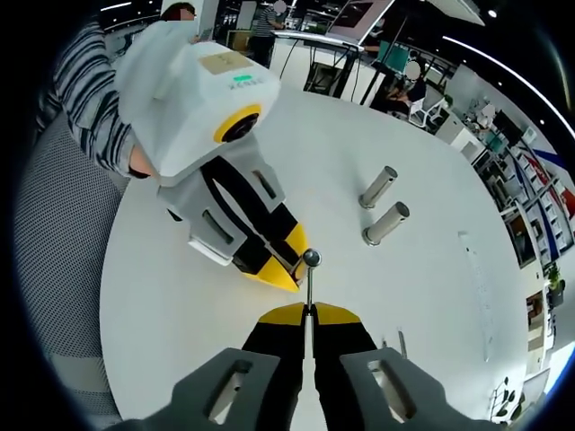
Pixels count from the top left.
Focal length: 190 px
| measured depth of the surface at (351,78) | 144.9 cm |
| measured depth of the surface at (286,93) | 39.8 cm |
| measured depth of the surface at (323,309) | 10.0 cm |
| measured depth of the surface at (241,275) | 16.5 cm |
